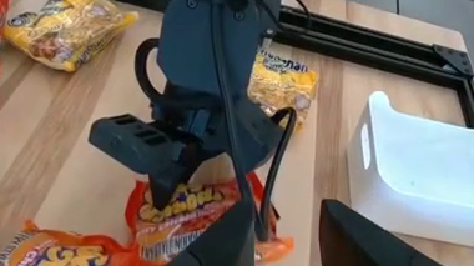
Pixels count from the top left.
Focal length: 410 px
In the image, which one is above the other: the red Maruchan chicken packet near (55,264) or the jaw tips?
In the image, the jaw tips are above the red Maruchan chicken packet near (55,264).
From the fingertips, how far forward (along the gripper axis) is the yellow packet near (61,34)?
Around 384 mm to go.
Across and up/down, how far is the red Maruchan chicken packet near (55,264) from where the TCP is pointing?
Translate 156 mm to the left and 128 mm down.
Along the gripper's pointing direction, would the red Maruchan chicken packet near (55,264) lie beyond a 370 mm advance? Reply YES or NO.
NO
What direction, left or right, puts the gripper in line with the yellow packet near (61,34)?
Easy: left.
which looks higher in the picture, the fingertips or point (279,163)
Point (279,163) is higher in the picture.
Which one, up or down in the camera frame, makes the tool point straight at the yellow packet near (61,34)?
Looks like up.
